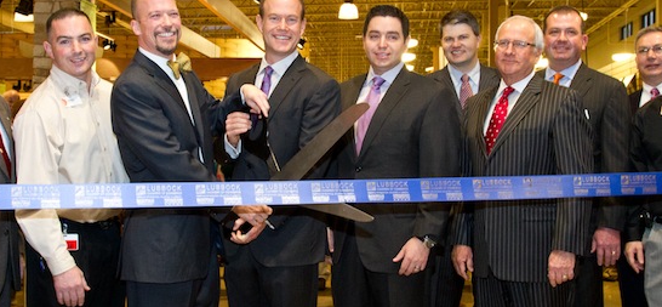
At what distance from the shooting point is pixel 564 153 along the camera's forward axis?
10.2ft

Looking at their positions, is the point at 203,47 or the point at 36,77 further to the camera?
the point at 203,47

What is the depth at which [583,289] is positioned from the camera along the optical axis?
376cm

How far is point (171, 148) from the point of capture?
274cm

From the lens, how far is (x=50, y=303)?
318 centimetres

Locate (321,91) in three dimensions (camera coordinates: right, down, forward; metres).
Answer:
(-0.04, -0.24, 3.04)

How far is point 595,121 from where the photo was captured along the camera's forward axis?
374cm

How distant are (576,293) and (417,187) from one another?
1327 millimetres

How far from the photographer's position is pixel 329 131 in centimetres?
280

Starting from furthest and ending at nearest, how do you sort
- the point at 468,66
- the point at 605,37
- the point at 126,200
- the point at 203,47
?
the point at 605,37
the point at 203,47
the point at 468,66
the point at 126,200

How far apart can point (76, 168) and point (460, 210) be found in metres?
1.65

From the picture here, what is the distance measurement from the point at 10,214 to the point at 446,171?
5.93ft

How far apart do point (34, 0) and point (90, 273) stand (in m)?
5.50

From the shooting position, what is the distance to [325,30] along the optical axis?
89.6 ft

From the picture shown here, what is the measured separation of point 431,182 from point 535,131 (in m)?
0.53

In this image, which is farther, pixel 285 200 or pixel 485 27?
pixel 485 27

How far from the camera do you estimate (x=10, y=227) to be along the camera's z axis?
3.17m

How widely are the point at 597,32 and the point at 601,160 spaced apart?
27136 mm

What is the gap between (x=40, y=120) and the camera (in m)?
3.03

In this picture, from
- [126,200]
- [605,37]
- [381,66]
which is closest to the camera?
[126,200]

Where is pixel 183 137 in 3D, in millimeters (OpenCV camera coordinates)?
(-545, -58, 2859)

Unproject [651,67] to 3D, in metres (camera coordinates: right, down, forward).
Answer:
(1.85, -0.50, 4.46)

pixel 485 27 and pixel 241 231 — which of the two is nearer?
pixel 241 231
